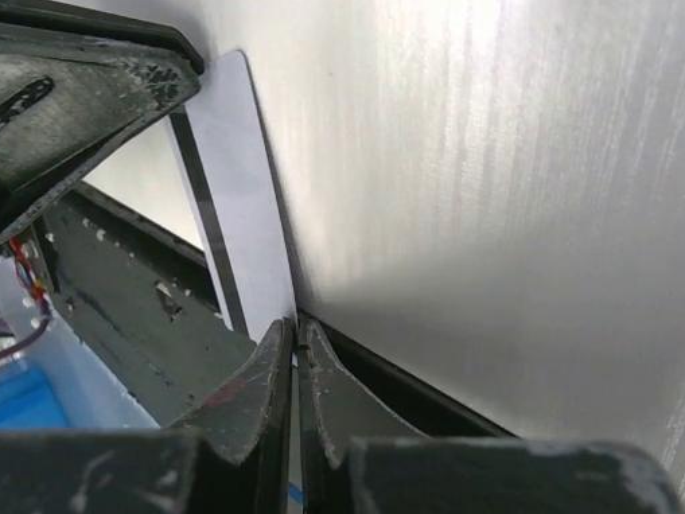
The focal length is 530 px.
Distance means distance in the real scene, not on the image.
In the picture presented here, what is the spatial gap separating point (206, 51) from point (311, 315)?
78mm

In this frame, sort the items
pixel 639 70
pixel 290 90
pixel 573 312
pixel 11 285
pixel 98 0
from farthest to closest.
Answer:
pixel 11 285 → pixel 98 0 → pixel 290 90 → pixel 573 312 → pixel 639 70

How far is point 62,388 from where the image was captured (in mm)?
536

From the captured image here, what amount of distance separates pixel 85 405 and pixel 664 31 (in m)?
0.517

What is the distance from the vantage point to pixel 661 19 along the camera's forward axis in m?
0.068

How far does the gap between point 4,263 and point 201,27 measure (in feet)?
1.613

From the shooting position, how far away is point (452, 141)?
96 mm

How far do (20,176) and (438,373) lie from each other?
12.5 centimetres

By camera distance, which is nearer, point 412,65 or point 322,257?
point 412,65

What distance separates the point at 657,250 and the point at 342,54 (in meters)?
0.067

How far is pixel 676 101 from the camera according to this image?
0.070 metres

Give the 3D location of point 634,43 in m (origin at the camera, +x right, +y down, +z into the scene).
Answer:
(0.038, -0.028, 0.071)

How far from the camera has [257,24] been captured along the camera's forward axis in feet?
0.397

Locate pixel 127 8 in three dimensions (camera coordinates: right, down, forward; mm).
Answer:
(-67, -78, 160)

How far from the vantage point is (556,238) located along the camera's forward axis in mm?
89

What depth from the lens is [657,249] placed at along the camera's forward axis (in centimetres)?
7.8

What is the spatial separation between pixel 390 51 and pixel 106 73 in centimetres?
7.2

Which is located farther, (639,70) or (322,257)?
(322,257)

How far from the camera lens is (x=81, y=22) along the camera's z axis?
12.7 cm

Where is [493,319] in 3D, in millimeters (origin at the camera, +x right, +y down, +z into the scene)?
(29, 12, 105)

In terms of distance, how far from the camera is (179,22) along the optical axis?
0.143 m

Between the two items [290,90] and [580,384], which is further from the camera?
[290,90]

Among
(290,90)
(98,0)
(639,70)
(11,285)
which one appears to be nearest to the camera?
(639,70)
